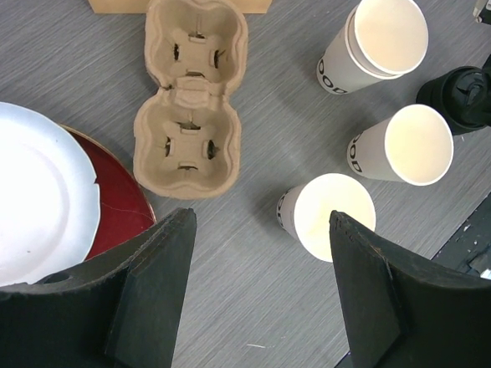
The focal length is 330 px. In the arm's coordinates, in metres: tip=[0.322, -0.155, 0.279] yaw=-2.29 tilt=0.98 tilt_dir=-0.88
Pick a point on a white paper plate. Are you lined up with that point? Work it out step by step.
White paper plate: pixel (48, 190)
Going straight down, the gripper lands at: (213, 207)
Gap right in the picture: about -0.175 m
Gap up in the picture: about 0.019 m
Picture right, in the arm's axes = (cos(yaw), sin(yaw)) = (cos(-2.29), sin(-2.29)) = (-0.659, -0.752)
Picture up, in the arm's axes = (-sin(yaw), cos(yaw)) = (0.752, -0.659)
Move = gap right * picture right + gap up * picture up = -0.175 * (-0.659, -0.752) + 0.019 * (0.752, -0.659) = (0.130, 0.119) m
Target = tip + move = (0.322, -0.155) + (0.130, 0.119) = (0.452, -0.036) m
Distance to move = sqrt(0.130^2 + 0.119^2) = 0.176 m
Lined up (within 0.02 m)? 0.176 >= 0.02, so no
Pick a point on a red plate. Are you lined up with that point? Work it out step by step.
Red plate: pixel (127, 214)
Going straight down, the gripper lands at: (213, 207)
Gap right in the picture: about -0.098 m
Gap up in the picture: about -0.008 m
Picture right, in the arm's axes = (cos(yaw), sin(yaw)) = (cos(-2.29), sin(-2.29)) = (-0.659, -0.752)
Picture up, in the arm's axes = (-sin(yaw), cos(yaw)) = (0.752, -0.659)
Move = gap right * picture right + gap up * picture up = -0.098 * (-0.659, -0.752) + (-0.008) * (0.752, -0.659) = (0.059, 0.079) m
Target = tip + move = (0.322, -0.155) + (0.059, 0.079) = (0.381, -0.076) m
Distance to move = sqrt(0.059^2 + 0.079^2) = 0.099 m
Lined up (within 0.02 m)? 0.099 >= 0.02, so no
